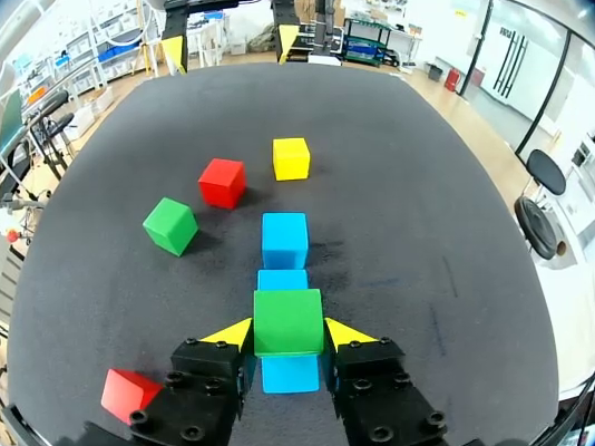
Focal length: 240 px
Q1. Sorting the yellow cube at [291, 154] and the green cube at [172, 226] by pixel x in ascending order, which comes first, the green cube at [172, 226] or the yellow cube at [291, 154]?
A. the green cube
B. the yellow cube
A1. A

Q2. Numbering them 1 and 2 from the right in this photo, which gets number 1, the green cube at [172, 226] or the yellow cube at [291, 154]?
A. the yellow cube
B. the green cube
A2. A

